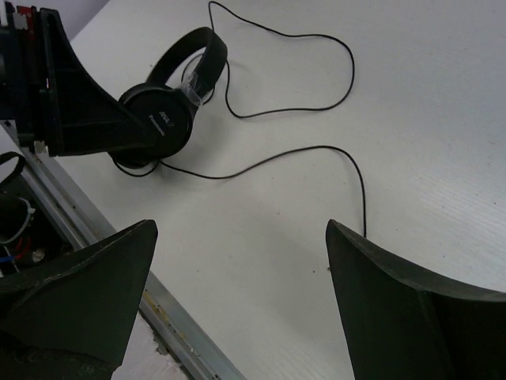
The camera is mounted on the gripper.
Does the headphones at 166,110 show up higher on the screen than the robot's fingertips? Yep
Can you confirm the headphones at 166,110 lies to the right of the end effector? Nope
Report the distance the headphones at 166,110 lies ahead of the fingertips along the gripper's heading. Approx. 16.9 centimeters
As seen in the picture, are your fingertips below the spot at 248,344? Nope
